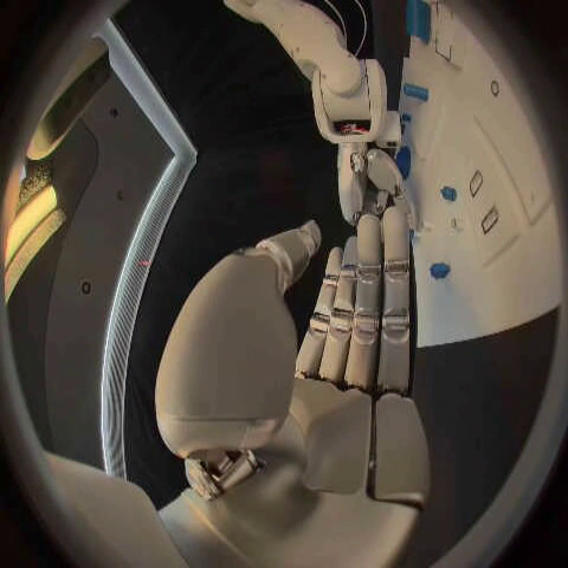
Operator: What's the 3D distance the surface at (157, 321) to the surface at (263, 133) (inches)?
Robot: 55.3
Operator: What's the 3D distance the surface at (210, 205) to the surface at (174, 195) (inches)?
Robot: 25.0
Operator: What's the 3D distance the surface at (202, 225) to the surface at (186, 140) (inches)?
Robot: 46.0
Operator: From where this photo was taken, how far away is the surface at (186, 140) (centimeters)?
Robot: 132.5
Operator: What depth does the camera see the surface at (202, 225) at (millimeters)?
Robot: 989
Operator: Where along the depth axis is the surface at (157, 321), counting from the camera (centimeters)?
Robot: 89.1
